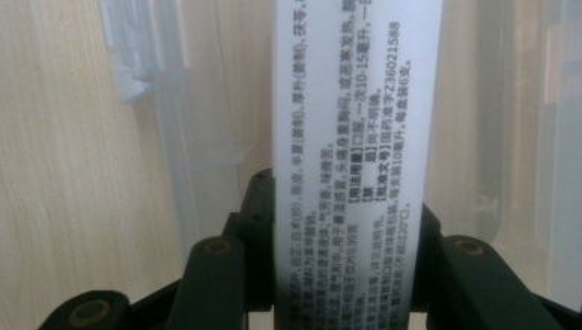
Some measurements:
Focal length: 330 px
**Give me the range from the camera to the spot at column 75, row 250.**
It's about 0.215 metres away.

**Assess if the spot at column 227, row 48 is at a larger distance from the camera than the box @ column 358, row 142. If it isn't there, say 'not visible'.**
yes

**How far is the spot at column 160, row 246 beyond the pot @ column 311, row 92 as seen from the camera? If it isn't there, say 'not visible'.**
not visible

